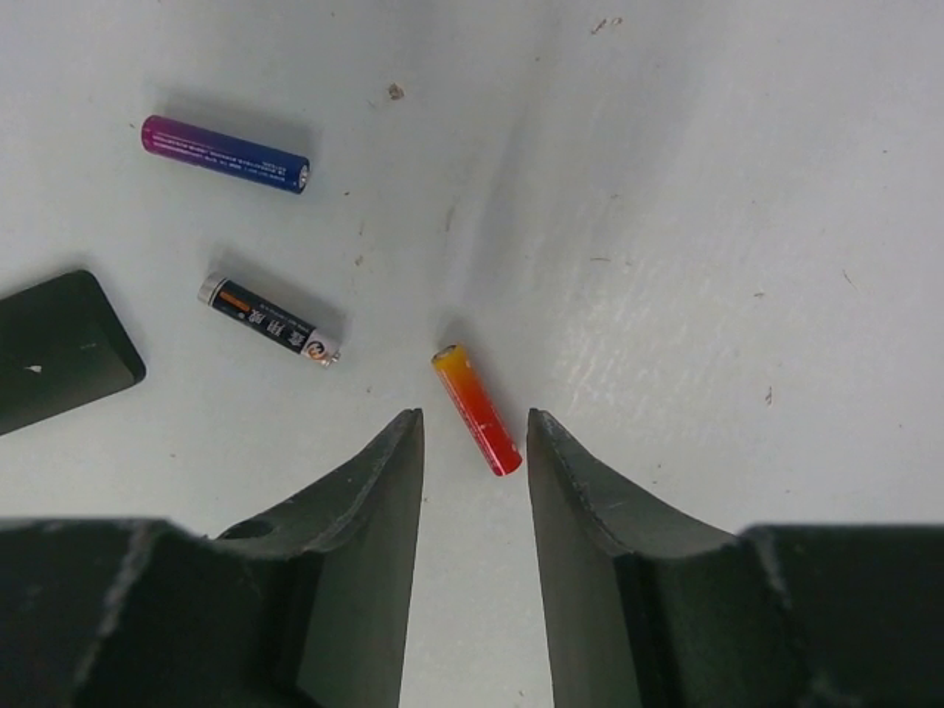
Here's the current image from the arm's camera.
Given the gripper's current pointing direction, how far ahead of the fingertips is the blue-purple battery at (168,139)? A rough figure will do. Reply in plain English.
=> Looking down the gripper's axis, the fingertips are behind the blue-purple battery at (168,139) by 6 cm.
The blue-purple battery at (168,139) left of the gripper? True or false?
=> True
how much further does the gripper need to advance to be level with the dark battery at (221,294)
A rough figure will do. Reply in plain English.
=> Counting only the direction the gripper points, the dark battery at (221,294) is ahead of the jaw tips by 4 cm.
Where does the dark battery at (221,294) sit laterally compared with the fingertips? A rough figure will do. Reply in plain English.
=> Laterally, the dark battery at (221,294) lies away from the gripper tips by 7 cm left.
